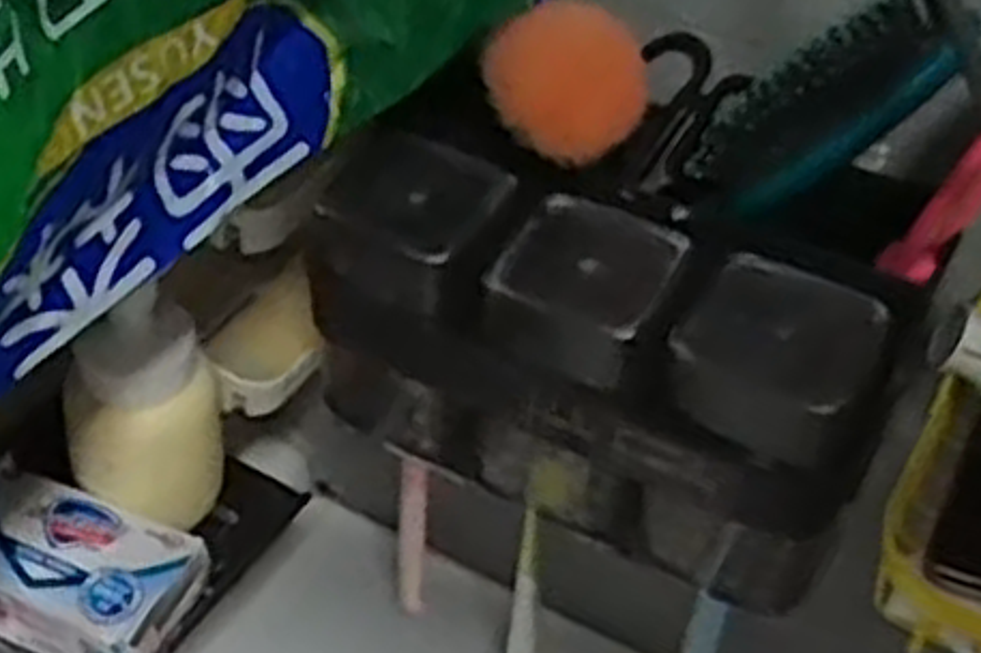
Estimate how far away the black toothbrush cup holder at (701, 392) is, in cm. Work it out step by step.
Opposite edges: (305, 234), (873, 456)
Real span ≈ 23.6 cm
Span in pixels = √((873 - 305)² + (456 - 234)²) = 610 px
Focal length ≈ 1390 px
Distance = focal length × real span / span in pixels = 1390 × 23.6 / 610 = 53.8 cm
